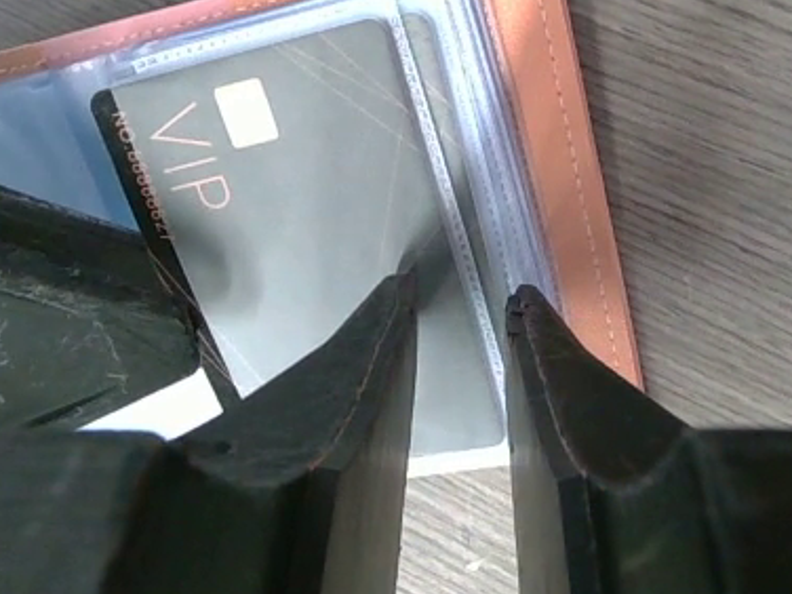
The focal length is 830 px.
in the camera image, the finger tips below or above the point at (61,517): Above.
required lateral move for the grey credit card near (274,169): Left.
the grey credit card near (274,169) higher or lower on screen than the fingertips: Higher.
